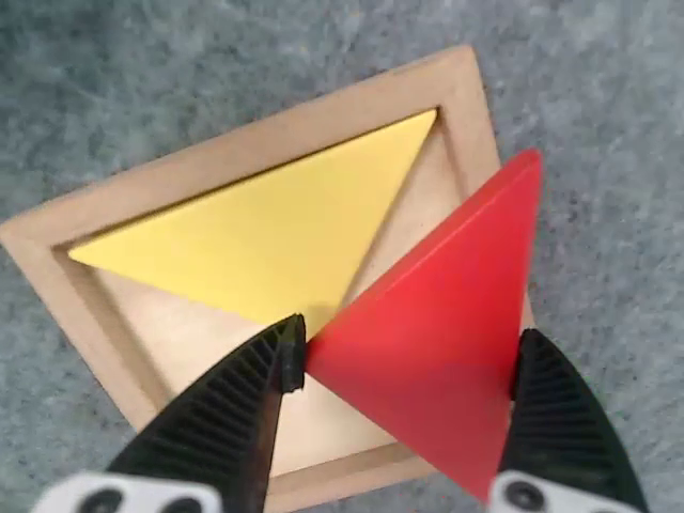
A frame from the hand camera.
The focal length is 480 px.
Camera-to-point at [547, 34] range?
10.9 centimeters
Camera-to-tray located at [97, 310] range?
13.0 centimeters
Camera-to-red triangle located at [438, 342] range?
11.0 centimeters
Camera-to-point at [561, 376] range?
10.3 centimeters
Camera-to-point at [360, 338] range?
11.2 centimeters
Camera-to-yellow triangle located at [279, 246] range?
12.5 centimeters
